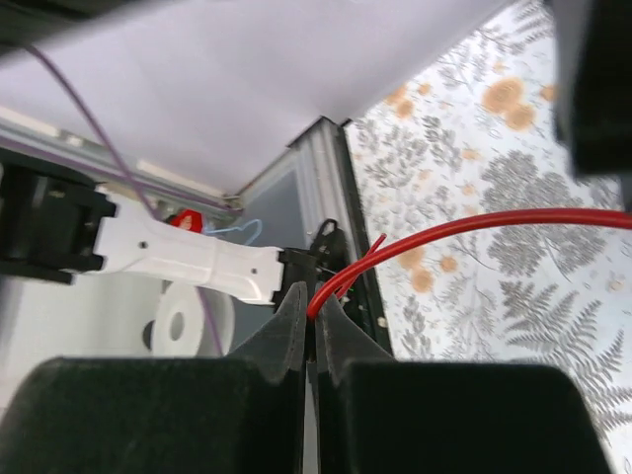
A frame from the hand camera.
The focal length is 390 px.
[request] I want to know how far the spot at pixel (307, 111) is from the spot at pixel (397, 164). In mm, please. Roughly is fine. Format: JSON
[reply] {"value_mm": 211}
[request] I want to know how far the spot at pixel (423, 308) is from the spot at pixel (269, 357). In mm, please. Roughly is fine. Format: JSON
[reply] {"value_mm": 419}
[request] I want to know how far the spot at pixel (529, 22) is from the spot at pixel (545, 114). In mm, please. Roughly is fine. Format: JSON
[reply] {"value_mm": 131}
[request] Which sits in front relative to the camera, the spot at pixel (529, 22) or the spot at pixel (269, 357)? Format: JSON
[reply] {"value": "spot at pixel (269, 357)"}
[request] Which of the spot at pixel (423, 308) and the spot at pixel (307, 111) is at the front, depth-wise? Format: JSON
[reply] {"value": "spot at pixel (423, 308)"}
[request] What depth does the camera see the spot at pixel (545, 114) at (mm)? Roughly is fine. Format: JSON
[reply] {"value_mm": 425}
